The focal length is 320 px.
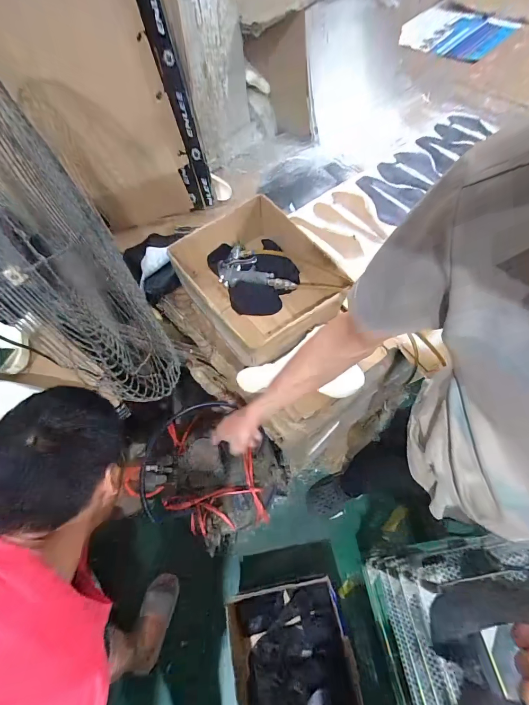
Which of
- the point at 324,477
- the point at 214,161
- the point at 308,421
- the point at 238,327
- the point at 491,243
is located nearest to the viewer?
the point at 491,243

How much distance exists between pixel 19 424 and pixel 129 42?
76.6 centimetres

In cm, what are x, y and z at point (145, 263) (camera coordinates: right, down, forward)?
(-29.4, -22.0, 79.6)

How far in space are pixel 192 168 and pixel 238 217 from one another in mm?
198

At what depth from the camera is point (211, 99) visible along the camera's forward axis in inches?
36.53

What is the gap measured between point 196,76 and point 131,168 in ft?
0.994

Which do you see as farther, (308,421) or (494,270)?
(308,421)

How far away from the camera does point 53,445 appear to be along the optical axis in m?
0.467

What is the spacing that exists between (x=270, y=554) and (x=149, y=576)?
45.0 cm

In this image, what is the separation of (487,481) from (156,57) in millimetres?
951

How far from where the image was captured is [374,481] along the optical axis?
123.3 centimetres

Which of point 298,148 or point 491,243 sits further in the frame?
point 298,148

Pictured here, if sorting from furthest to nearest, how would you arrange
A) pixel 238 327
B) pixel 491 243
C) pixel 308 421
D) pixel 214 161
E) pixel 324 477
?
pixel 324 477, pixel 214 161, pixel 238 327, pixel 308 421, pixel 491 243

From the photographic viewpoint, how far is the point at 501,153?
0.637 feet

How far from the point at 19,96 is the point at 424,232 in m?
0.936

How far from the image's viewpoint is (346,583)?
1202 millimetres

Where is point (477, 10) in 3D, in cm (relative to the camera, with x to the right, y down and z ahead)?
(117.1, -187.4, 176.6)

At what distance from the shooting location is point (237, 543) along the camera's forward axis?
1.223m

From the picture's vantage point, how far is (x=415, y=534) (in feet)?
4.016

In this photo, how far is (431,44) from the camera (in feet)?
5.162

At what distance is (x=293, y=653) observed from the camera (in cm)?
105.4

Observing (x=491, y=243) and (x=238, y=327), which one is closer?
(x=491, y=243)

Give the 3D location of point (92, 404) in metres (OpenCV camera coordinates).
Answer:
(-0.296, 0.089, 0.555)
